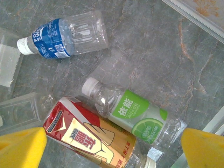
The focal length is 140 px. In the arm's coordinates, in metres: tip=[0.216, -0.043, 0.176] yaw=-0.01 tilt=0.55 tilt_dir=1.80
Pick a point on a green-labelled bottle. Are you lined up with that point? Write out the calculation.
Green-labelled bottle: at (134, 117)
Where the gripper would land: (124, 112)
Offset right in the picture ≈ 0.015 m
Offset up in the picture ≈ -0.007 m
Picture right, in the arm's axes = (cos(yaw), sin(yaw)) = (cos(-0.01), sin(-0.01)) = (1.000, -0.010)
Picture up, in the arm's axes = (-sin(yaw), cos(yaw)) = (0.010, 1.000)
Move = offset right · picture right + offset up · picture up = 0.015 · (1.000, -0.010) + (-0.007) · (0.010, 1.000) = (0.015, -0.007) m
New position = tip + move = (0.216, -0.043) + (0.015, -0.007) = (0.231, -0.050) m
Distance to move = √(0.015² + (-0.007)²) = 0.017 m
Lined up (within 0.02 m)? 0.017 < 0.02, so yes
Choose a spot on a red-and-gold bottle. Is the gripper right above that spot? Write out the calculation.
Red-and-gold bottle: at (91, 140)
Where the gripper would land: (124, 112)
Offset right in the picture ≈ -0.048 m
Offset up in the picture ≈ -0.039 m
Picture right, in the arm's axes = (cos(yaw), sin(yaw)) = (cos(-0.01), sin(-0.01)) = (1.000, -0.010)
Picture up, in the arm's axes = (-sin(yaw), cos(yaw)) = (0.010, 1.000)
Move = offset right · picture right + offset up · picture up = -0.048 · (1.000, -0.010) + (-0.039) · (0.010, 1.000) = (-0.048, -0.039) m
New position = tip + move = (0.216, -0.043) + (-0.048, -0.039) = (0.168, -0.082) m
Distance to move = √((-0.048)² + (-0.039)²) = 0.062 m
Lined up (within 0.02 m)? 0.062 ≥ 0.02, so no
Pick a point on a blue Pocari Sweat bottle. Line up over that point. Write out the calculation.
Blue Pocari Sweat bottle: at (63, 36)
Where the gripper would land: (124, 112)
Offset right in the picture ≈ -0.100 m
Offset up in the picture ≈ 0.122 m
Picture right, in the arm's axes = (cos(yaw), sin(yaw)) = (cos(-0.01), sin(-0.01)) = (1.000, -0.010)
Picture up, in the arm's axes = (-sin(yaw), cos(yaw)) = (0.010, 1.000)
Move = offset right · picture right + offset up · picture up = -0.100 · (1.000, -0.010) + 0.122 · (0.010, 1.000) = (-0.099, 0.123) m
New position = tip + move = (0.216, -0.043) + (-0.099, 0.123) = (0.117, 0.080) m
Distance to move = √((-0.099)² + 0.123²) = 0.158 m
Lined up before moving (within 0.02 m)? 0.158 ≥ 0.02, so no
